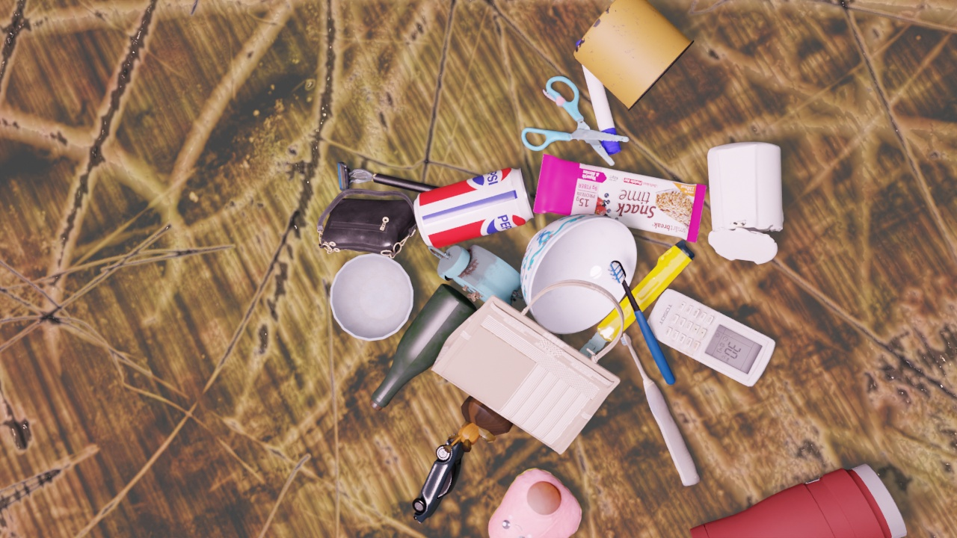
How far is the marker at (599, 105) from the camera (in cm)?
82.5
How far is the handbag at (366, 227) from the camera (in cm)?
83.5
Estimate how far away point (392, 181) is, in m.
0.857
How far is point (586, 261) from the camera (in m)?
0.747
